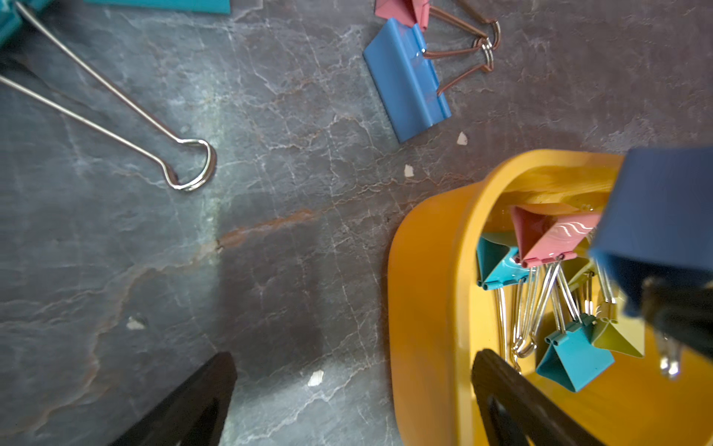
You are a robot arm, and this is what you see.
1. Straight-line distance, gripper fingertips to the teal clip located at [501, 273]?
0.110 m.
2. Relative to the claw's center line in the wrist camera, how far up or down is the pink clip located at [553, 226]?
Up by 0.025 m.
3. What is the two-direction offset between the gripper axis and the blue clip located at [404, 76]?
Right by 0.026 m; up by 0.092 m.
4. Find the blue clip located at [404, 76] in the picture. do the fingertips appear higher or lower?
Lower.
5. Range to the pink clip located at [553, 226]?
0.133 m.
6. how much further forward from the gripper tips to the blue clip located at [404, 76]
0.084 m.
